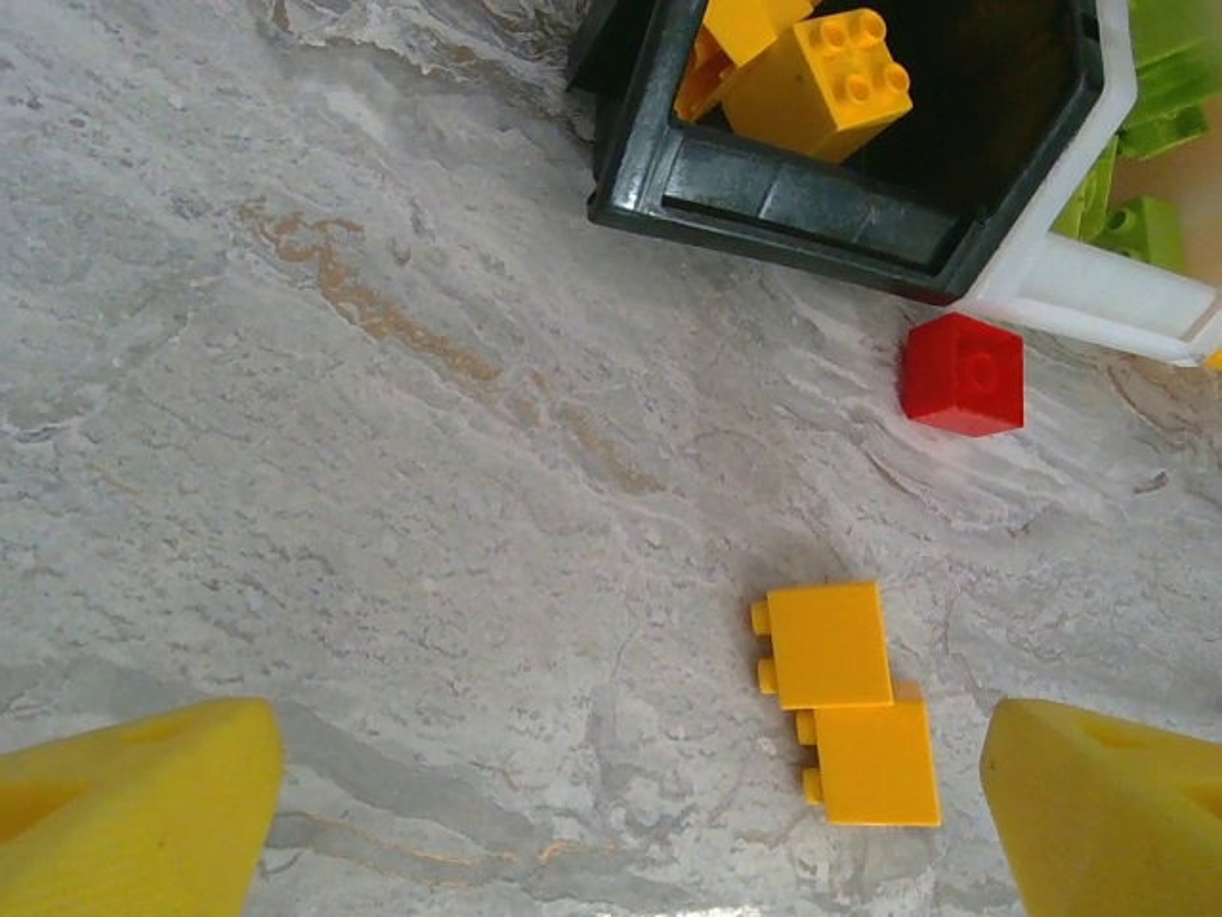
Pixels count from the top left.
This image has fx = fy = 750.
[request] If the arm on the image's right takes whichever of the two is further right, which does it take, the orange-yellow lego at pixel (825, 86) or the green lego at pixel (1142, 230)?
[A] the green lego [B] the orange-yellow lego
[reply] A
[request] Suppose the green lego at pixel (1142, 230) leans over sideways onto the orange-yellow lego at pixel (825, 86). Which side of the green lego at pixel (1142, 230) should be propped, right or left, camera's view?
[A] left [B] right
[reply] A
